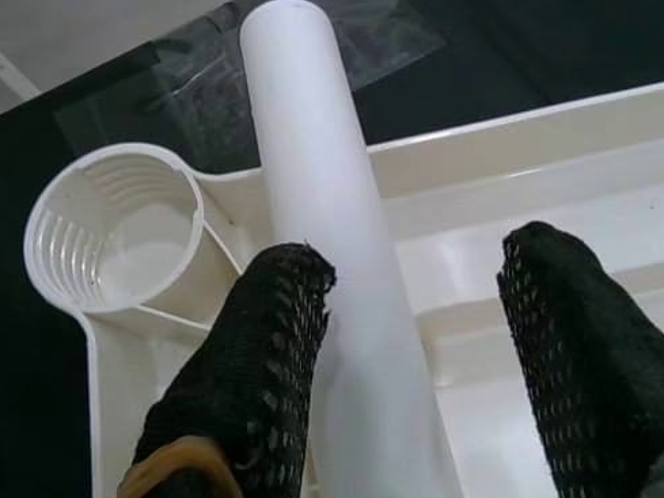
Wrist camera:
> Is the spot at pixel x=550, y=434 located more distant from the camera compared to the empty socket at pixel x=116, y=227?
no
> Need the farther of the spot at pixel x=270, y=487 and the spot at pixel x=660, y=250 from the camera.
the spot at pixel x=660, y=250
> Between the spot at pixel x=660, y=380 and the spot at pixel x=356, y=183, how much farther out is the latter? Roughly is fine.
roughly 7 cm
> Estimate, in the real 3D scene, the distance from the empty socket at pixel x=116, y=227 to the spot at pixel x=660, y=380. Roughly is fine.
roughly 18 cm
